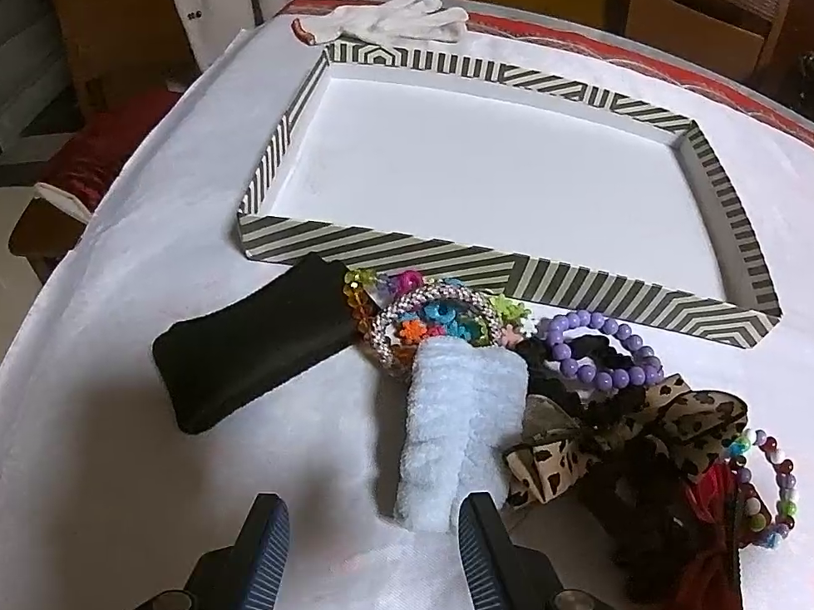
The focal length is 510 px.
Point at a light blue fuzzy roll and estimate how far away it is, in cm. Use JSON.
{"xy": [469, 393], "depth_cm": 20.4}
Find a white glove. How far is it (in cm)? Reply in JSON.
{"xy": [405, 18], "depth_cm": 45.8}
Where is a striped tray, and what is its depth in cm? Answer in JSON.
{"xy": [737, 322], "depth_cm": 25.2}
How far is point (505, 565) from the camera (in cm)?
9.0
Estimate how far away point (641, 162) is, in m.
0.36
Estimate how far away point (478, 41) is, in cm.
45.6
